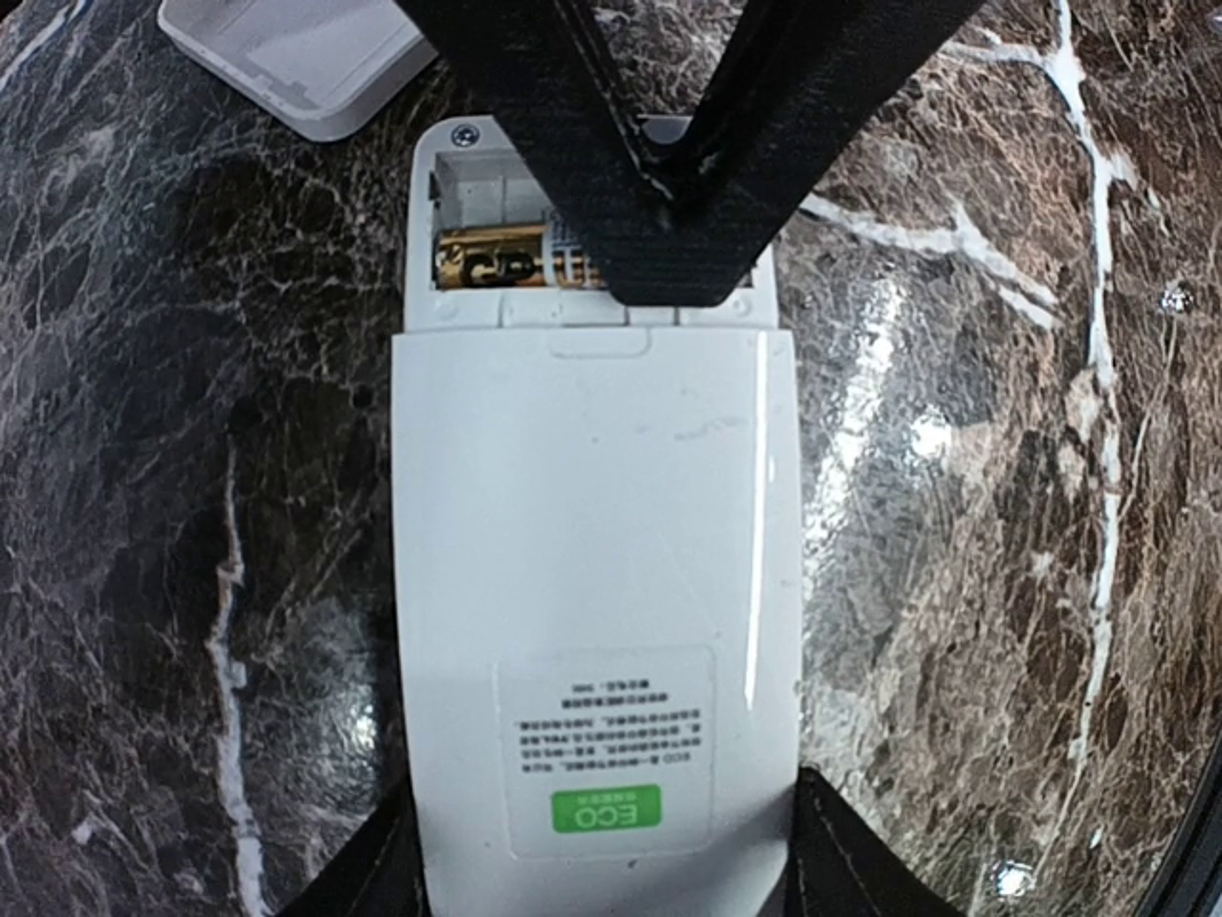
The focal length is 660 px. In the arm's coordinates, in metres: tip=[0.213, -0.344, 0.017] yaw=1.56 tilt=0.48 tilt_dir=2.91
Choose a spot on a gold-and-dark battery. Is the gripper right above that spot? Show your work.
Gold-and-dark battery: pixel (478, 256)
Where the gripper would land: (610, 808)
Gap right in the image ≈ -0.018 m
Gap up in the image ≈ 0.083 m
Image right, in the arm's axes = (cos(yaw), sin(yaw)) = (cos(1.56), sin(1.56)) = (0.011, 1.000)
Image up, in the arm's axes = (-sin(yaw), cos(yaw)) = (-1.000, 0.011)
Move = gap right × image right + gap up × image up = -0.018 × (0.011, 1.000) + 0.083 × (-1.000, 0.011) = (-0.083, -0.017) m
New position = tip + move = (0.213, -0.344) + (-0.083, -0.017) = (0.130, -0.361) m
Distance to move = √((-0.083)² + (-0.017)²) = 0.085 m
Lined up (within 0.02 m)? 0.085 ≥ 0.02, so no
